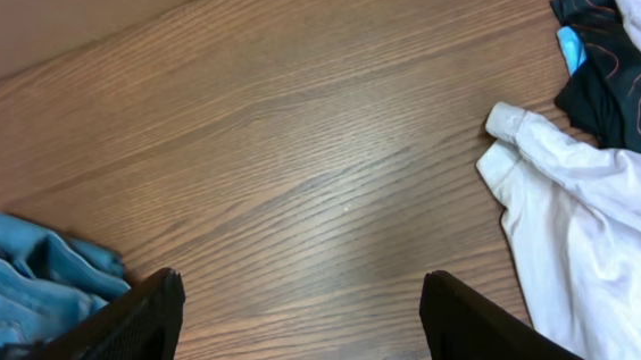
how far to the white garment near 581,193 from the fingertips
Roughly is fine.
From the end effector fingertips to the white garment near 581,193 it is 32 centimetres.
Estimate the straight-line distance from the gripper tips to the denim near 35,281. Roughly is fine.
The gap from the gripper tips to the denim near 35,281 is around 44 centimetres.
